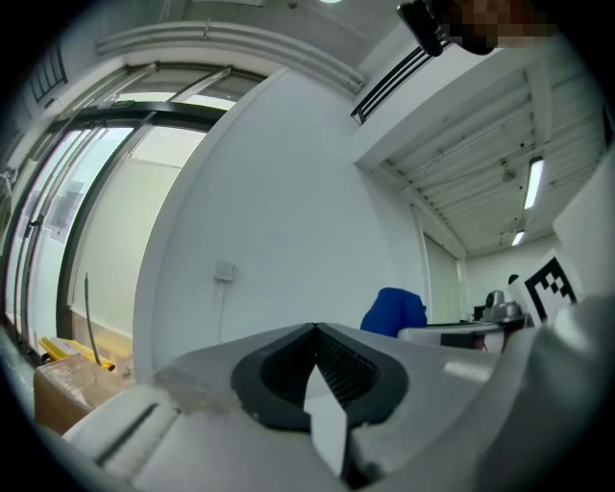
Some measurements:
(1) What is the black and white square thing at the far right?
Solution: It is a printed fiducial marker.
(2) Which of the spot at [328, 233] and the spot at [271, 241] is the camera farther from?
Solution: The spot at [328, 233].
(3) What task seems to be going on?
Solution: A gripper is being held or moved around a white room, but the exact task isn't clear.
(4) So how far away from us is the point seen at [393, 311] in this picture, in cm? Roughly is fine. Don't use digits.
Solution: Thirteen centimetres.
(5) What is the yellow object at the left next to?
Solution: It is next to a brown cardboard box.
